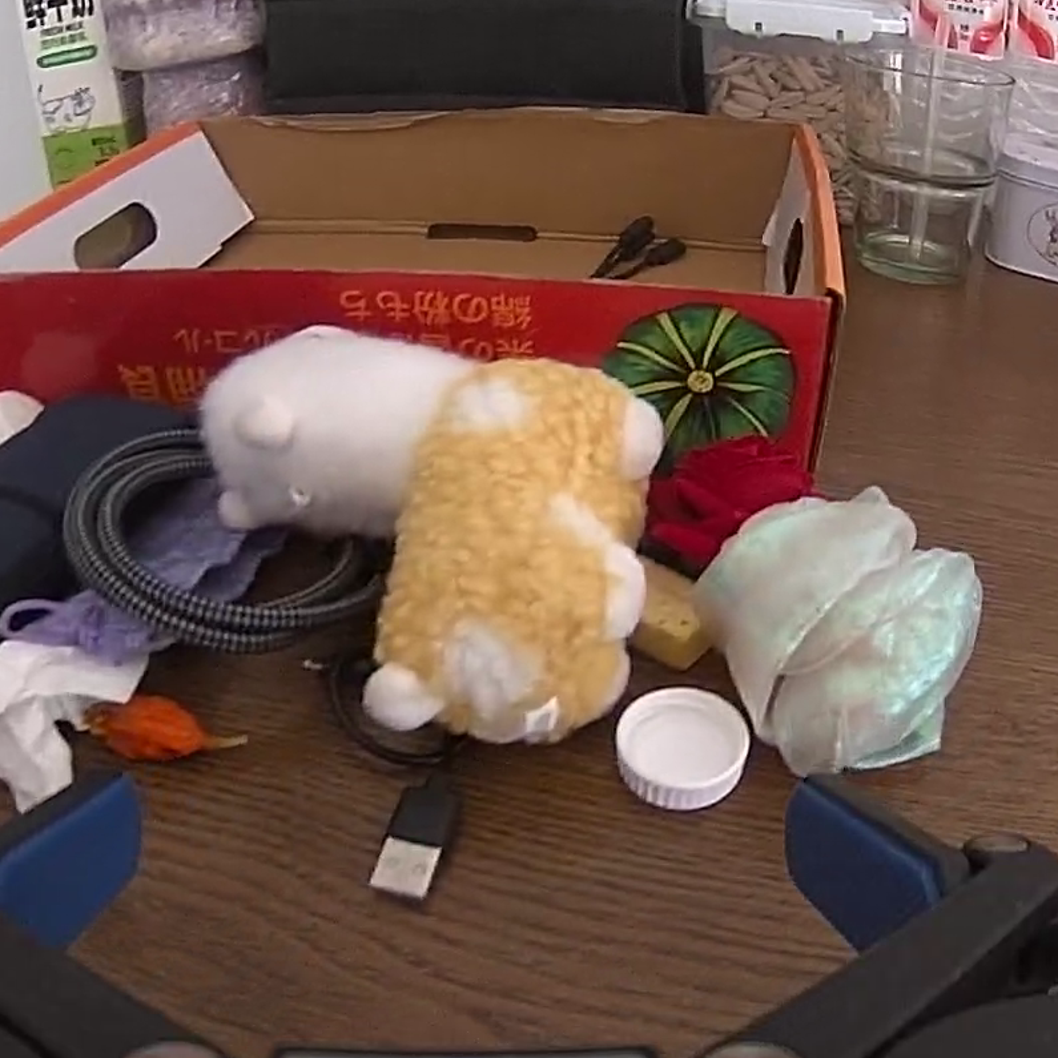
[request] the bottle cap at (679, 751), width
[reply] 0.031 m, roughly.
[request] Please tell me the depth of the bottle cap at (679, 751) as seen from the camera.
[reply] Estimated at 0.218 m.
